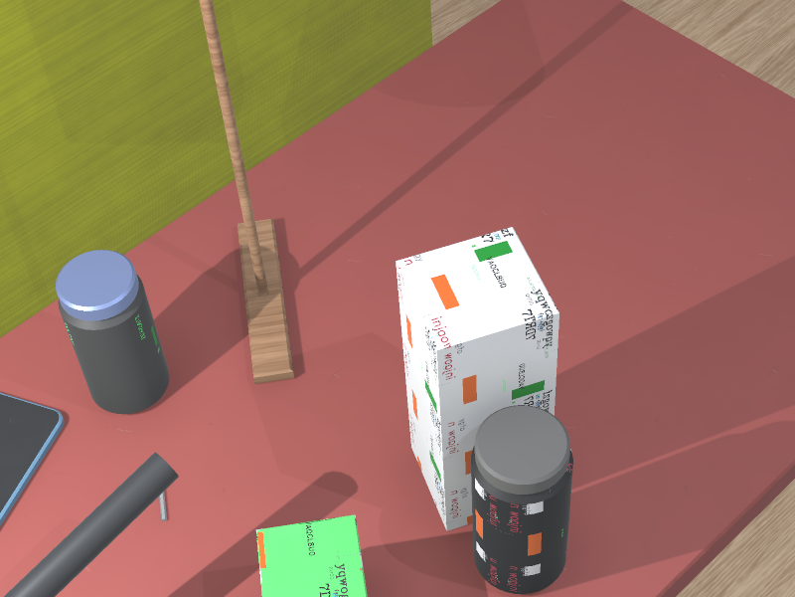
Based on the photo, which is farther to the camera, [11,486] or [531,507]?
[11,486]

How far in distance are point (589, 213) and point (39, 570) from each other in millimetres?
539

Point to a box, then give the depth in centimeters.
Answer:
(471, 353), 84.3 centimeters

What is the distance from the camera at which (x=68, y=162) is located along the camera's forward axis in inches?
52.99

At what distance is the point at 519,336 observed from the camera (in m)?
0.847

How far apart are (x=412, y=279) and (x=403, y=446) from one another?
20.8 cm

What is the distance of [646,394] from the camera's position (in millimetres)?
1052

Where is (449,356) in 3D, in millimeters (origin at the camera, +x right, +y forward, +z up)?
(31, 838, -34)

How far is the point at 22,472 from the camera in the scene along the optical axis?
1029 millimetres

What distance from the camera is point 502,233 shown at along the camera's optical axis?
88.4 centimetres

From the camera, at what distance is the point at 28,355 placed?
43.61 inches

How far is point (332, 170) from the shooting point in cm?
121.9

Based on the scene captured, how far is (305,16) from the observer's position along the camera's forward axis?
1.470 metres

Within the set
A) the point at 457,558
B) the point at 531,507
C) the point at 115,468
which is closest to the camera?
the point at 531,507

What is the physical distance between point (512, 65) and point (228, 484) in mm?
492

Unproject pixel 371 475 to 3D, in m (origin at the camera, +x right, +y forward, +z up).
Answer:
(-0.019, 1.021, -0.126)

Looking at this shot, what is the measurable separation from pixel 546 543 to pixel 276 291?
0.330 m

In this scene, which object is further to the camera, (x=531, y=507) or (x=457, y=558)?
(x=457, y=558)
